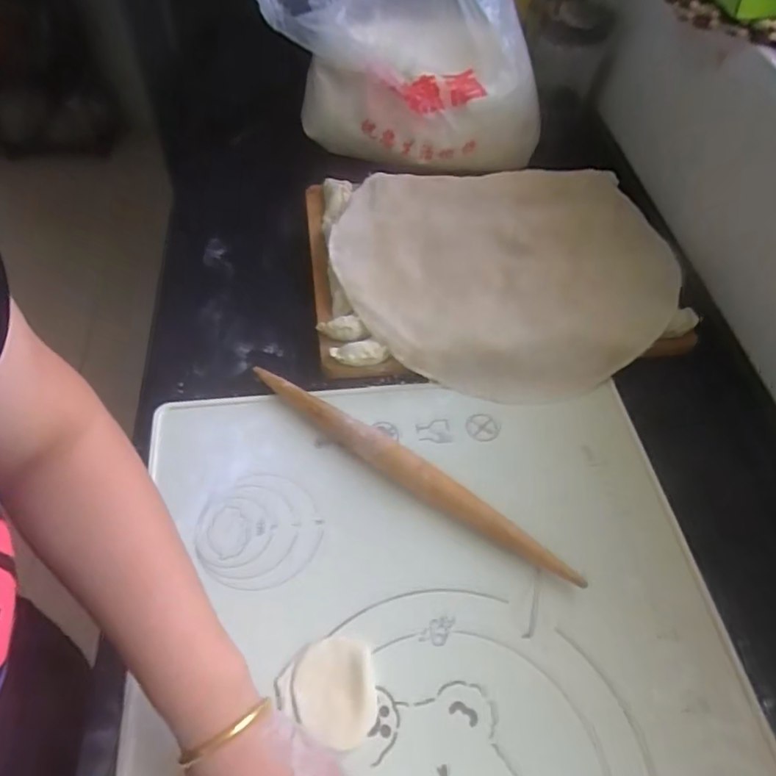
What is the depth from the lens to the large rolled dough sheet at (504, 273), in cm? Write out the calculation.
Edges: (337, 281), (682, 281)
Actual span across the line of sight: about 37.7 cm
Apparent span = 682 - 337 = 345 px
Focal length: about 590 px
Depth = focal length * actual span / apparent span = 590 * 37.7 / 345 = 64.5 cm
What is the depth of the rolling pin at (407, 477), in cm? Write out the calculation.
Edges: (254, 366), (582, 586)
Actual span across the line of sight: about 33.9 cm
Apparent span = sqrt((582 - 254)^2 + (586 - 366)^2) = 395 px
Depth = focal length * actual span / apparent span = 590 * 33.9 / 395 = 50.6 cm
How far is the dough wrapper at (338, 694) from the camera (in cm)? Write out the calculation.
Edges: (338, 636), (338, 751)
Actual span across the line of sight: about 8.1 cm
Apparent span = 751 - 636 = 115 px
Depth = focal length * actual span / apparent span = 590 * 8.1 / 115 = 41.6 cm
